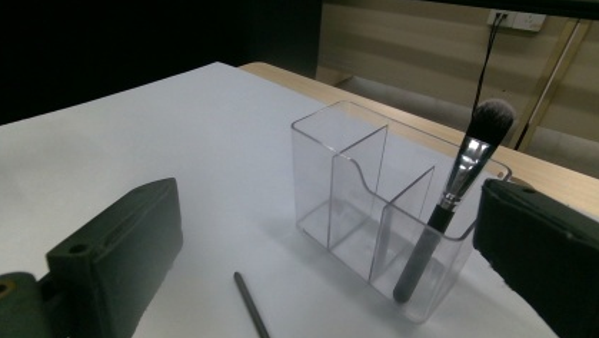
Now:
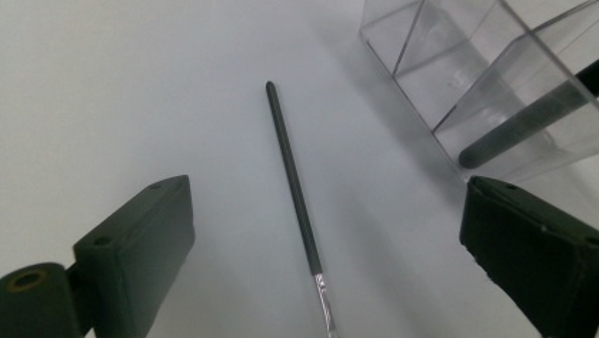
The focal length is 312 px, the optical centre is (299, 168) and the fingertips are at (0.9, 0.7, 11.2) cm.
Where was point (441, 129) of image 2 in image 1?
[373, 279]
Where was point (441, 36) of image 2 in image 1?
[350, 217]
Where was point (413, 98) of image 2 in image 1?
[347, 261]
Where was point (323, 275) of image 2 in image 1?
out of view
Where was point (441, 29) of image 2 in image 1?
[348, 212]
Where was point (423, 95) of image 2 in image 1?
[353, 258]
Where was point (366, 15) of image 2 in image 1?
[298, 213]
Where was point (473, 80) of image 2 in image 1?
[376, 238]
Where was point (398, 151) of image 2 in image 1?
[348, 301]
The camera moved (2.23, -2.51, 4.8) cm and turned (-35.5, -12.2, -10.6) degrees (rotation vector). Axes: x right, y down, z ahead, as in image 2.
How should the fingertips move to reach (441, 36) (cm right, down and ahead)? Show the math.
In image 1: (350, 217)
Lens distortion: small, but there's too little parallax to triangulate reliably
Estimated depth ≈ 13.0 cm
Right of the camera = (x - centre x) × depth / focal length = (441 - 299) × 13.0 / 312 = 5.9 cm
Down from the camera = (y - centre y) × depth / focal length = (36 - 168) × 13.0 / 312 = -5.5 cm
From the fingertips = (right, down, depth) - fingertips = (5.9, -5.5, 13.0) - (0.9, 0.7, 11.2) = (5.0, -6.2, 1.8) cm
Between the fingers? no
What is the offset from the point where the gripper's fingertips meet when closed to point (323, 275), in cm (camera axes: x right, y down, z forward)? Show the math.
In image 1: out of view, so can't triangulate
Estimated depth ≈ 15.9 cm
Right of the camera = (x - centre x) × depth / focal length = (323 - 299) × 15.9 / 312 = 1.2 cm
Down from the camera = (y - centre y) × depth / focal length = (275 - 168) × 15.9 / 312 = 5.5 cm
From the fingertips = (right, down, depth) - fingertips = (1.2, 5.5, 15.9) - (0.9, 0.7, 11.2) = (0.3, 4.8, 4.7) cm
Between the fingers? no
